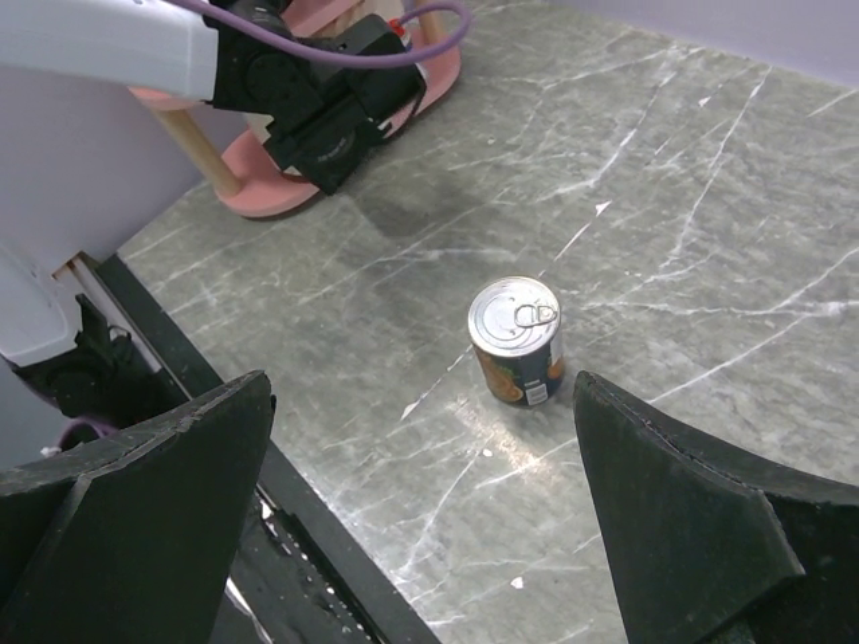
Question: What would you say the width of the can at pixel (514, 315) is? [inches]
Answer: I'd say 2.6 inches.

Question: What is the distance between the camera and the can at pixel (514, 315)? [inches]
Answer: I'd estimate 16.1 inches.

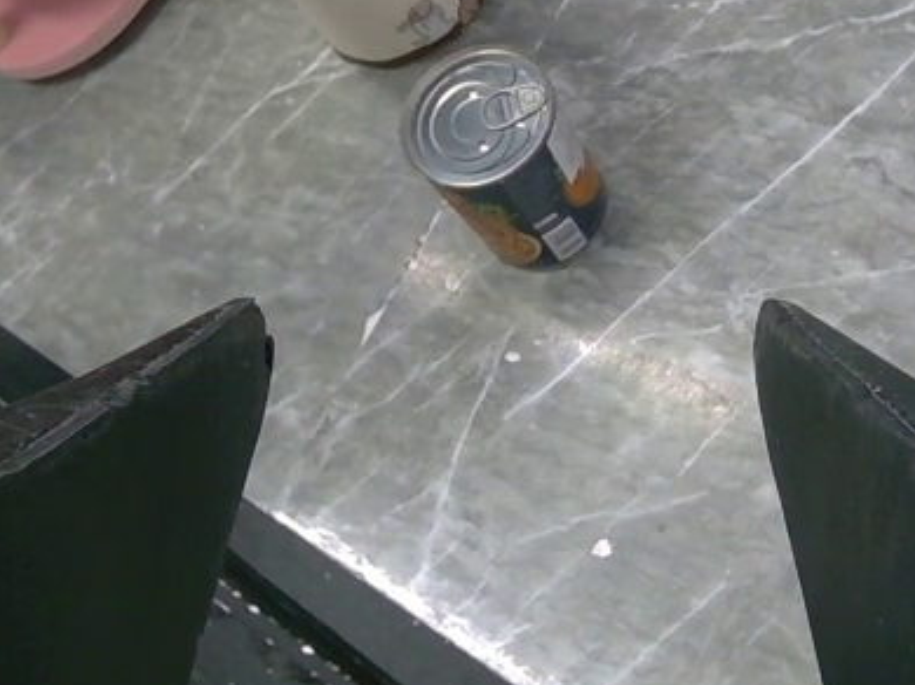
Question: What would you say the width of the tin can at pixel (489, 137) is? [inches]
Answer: I'd say 2.5 inches.

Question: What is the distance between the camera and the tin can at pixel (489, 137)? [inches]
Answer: I'd estimate 16.5 inches.

